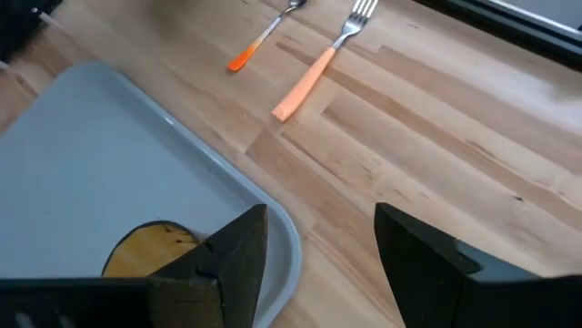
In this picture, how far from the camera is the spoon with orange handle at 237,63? around 39.0 centimetres
